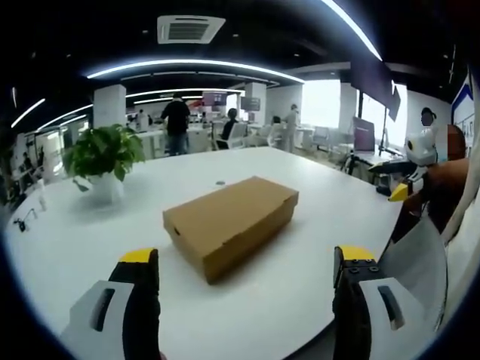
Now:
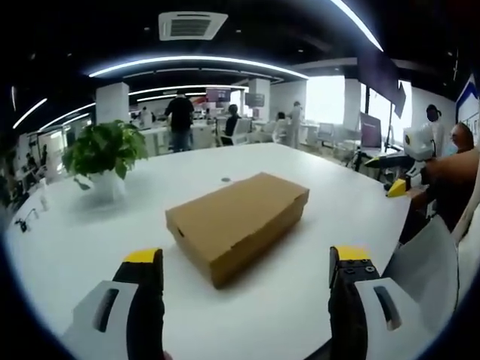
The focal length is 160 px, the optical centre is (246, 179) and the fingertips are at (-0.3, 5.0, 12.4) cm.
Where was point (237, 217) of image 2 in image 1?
[229, 217]
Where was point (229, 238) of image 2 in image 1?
[222, 236]
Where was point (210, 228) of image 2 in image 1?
[204, 227]
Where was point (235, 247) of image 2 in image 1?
[227, 244]
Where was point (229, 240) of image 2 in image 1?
[221, 237]
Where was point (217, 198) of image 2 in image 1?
[211, 200]
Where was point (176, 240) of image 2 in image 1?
[173, 239]
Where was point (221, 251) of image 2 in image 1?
[213, 247]
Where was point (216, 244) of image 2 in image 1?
[209, 241]
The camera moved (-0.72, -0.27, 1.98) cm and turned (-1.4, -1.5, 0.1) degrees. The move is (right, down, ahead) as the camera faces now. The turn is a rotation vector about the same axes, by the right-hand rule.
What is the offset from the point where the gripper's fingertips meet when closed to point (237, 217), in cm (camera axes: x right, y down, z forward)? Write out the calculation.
Same point in image 1: (229, 217)
Lens distortion: small
Corrected for the turn = (229, 217) rotated by (1.4, 1.5, -0.1) degrees = (233, 213)
Shift in x = 233 - 237 = -4 px, too small to triangulate
Depth ≈ 27.6 cm
Right of the camera ≈ -1.6 cm
Down from the camera ≈ 6.8 cm
Offset = (right, down, depth) - fingertips = (-1.6, 6.8, 27.6) - (-0.3, 5.0, 12.4) = (-1.3, 1.8, 15.2) cm
Is that point where the fingertips would close? no
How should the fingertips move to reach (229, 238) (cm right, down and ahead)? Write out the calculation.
Same point in image 1: (222, 236)
Lens distortion: small
Corrected for the turn = (222, 236) rotated by (1.4, 1.5, -0.1) degrees = (227, 231)
Shift in y = 231 - 238 = -7 px, too small to triangulate
Depth ≈ 22.7 cm
Right of the camera ≈ -2.5 cm
Down from the camera ≈ 9.0 cm
Offset = (right, down, depth) - fingertips = (-2.5, 9.0, 22.7) - (-0.3, 5.0, 12.4) = (-2.2, 4.0, 10.3) cm
Is that point where the fingertips would close? no
